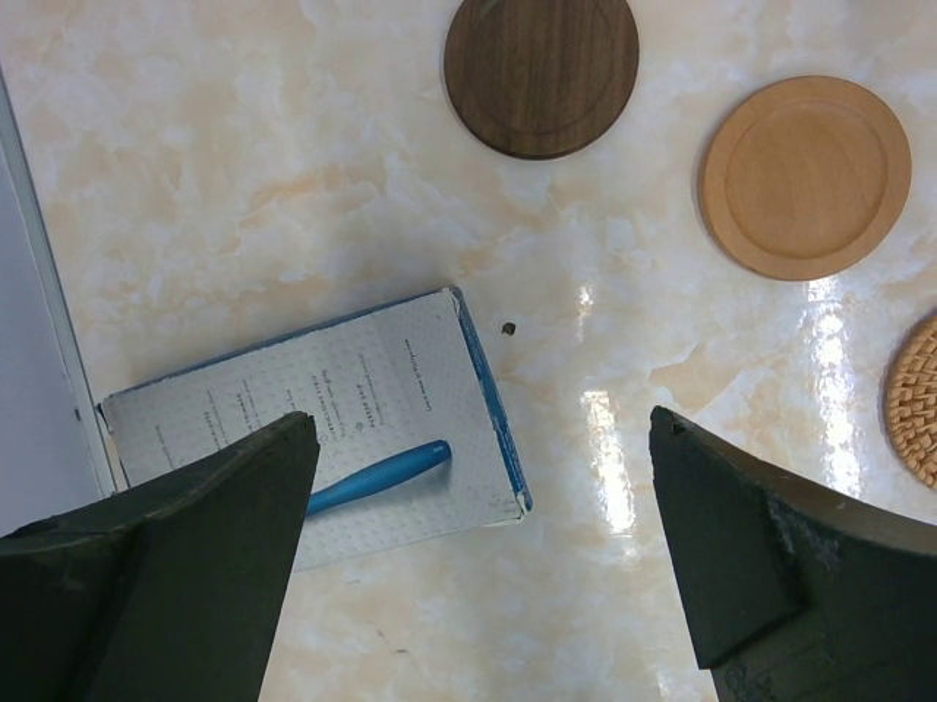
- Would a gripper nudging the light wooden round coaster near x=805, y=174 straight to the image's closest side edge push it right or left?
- right
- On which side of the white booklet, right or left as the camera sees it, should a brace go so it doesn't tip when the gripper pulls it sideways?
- right
